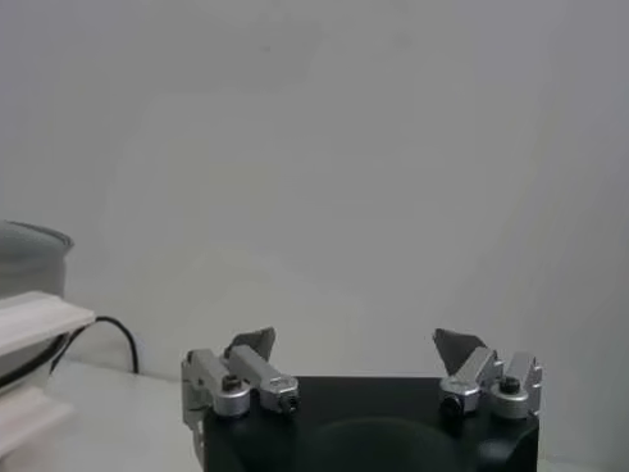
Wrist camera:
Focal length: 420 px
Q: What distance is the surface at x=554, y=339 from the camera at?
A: I'd say 0.473 m.
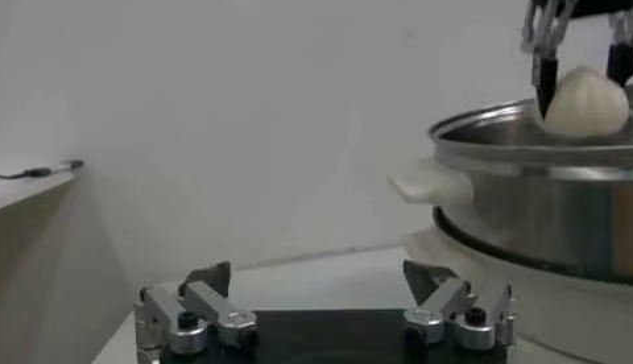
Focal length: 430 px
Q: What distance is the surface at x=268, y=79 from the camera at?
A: I'd say 0.655 m.
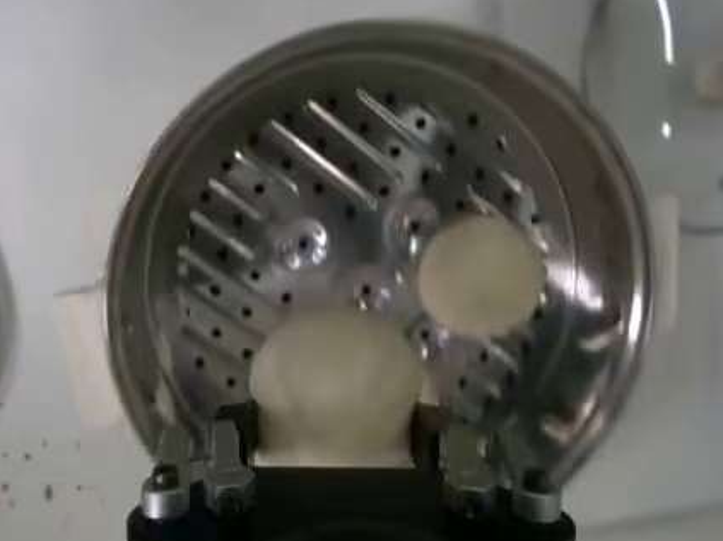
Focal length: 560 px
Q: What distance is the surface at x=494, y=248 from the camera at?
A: I'd say 0.343 m.
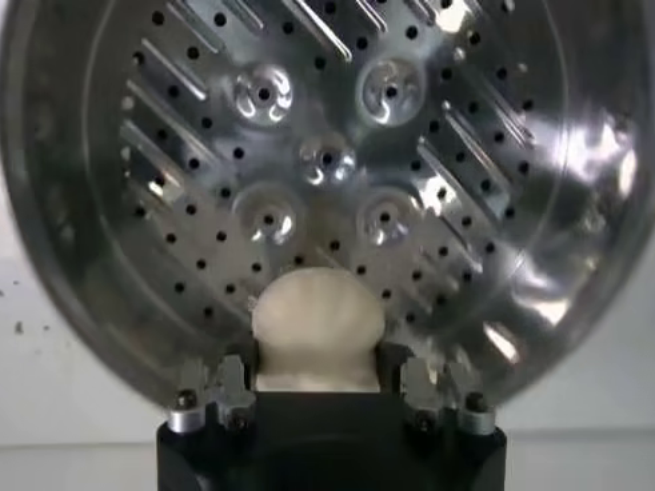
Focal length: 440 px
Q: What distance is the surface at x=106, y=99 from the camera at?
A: I'd say 0.232 m.
